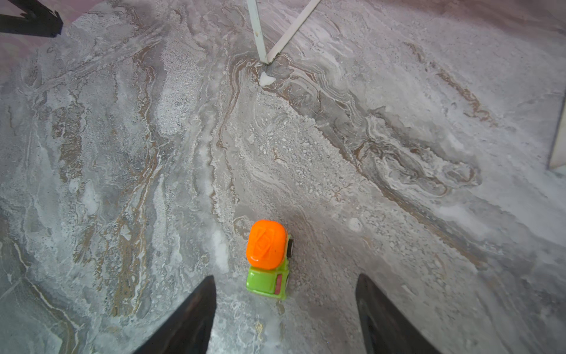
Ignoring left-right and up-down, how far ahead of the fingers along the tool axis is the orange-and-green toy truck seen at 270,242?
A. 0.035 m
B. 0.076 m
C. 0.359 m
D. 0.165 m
A. 0.035 m
